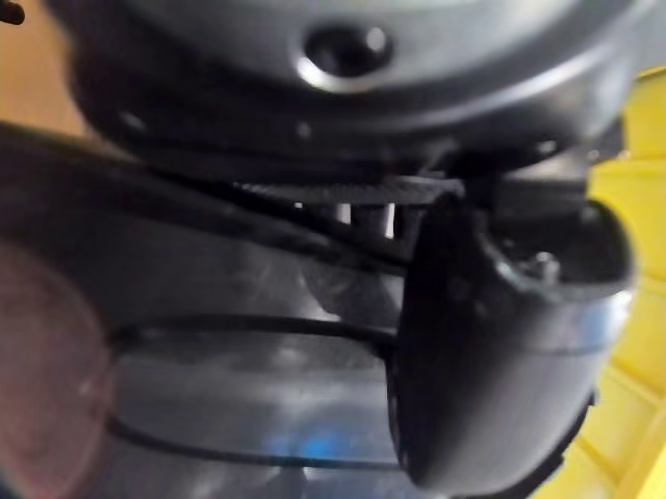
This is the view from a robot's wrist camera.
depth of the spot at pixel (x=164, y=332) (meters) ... 0.088
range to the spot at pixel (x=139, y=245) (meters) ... 0.081
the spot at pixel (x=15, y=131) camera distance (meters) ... 0.071
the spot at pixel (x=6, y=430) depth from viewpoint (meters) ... 0.113
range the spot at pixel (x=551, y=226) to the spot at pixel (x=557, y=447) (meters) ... 0.075
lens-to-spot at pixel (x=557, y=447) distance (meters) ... 0.086
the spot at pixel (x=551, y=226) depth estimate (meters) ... 0.045
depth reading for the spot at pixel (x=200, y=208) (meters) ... 0.078
